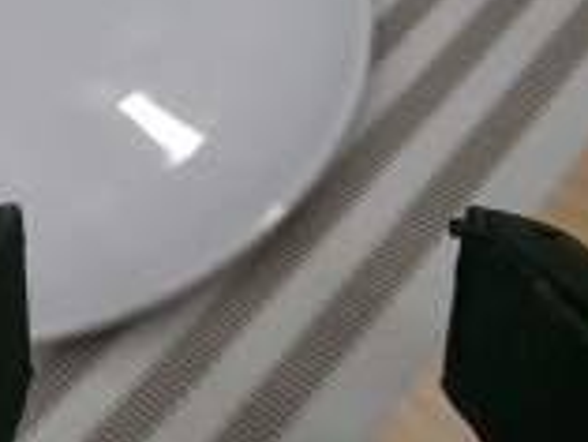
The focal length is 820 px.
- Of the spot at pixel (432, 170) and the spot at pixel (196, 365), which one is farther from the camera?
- the spot at pixel (432, 170)
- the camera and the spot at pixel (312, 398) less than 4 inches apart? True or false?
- false
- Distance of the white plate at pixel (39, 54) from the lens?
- 9.8 inches
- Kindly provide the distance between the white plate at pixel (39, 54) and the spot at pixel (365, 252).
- 4.8 inches
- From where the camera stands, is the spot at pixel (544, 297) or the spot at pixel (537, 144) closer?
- the spot at pixel (544, 297)
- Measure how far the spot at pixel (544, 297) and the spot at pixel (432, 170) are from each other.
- 5.2 inches
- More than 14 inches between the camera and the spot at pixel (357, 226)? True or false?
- false
